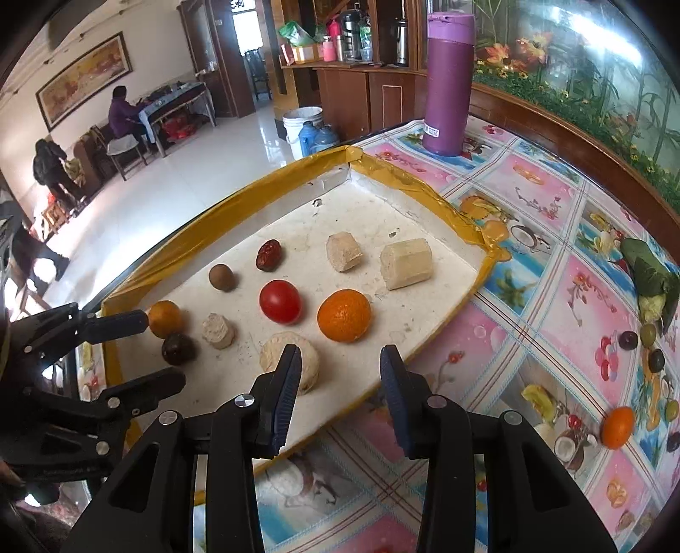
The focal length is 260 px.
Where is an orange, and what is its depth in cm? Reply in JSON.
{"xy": [343, 317], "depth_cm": 15.8}
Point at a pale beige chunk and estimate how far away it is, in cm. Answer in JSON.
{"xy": [404, 262], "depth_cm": 17.9}
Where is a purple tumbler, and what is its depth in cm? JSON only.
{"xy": [449, 116], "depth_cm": 27.3}
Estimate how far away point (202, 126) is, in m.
2.956
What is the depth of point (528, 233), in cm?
22.2
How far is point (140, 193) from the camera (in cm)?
202.8
